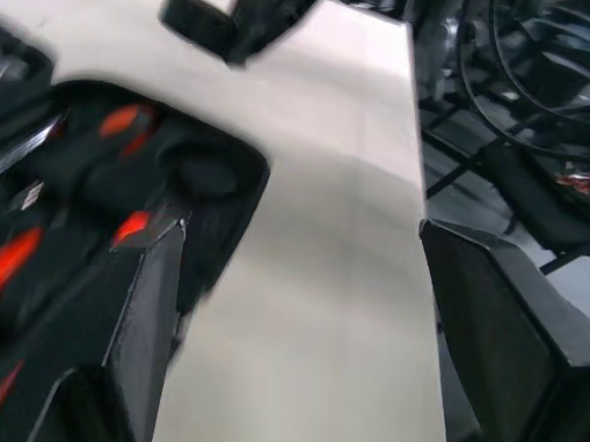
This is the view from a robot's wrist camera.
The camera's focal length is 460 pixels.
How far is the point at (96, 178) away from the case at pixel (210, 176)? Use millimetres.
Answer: 59 mm
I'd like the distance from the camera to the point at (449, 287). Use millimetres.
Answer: 94 mm
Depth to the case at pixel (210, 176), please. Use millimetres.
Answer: 245 mm
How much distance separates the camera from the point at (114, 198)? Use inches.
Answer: 8.2 in
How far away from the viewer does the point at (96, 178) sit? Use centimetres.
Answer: 21.2 cm
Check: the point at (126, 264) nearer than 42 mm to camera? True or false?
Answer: false
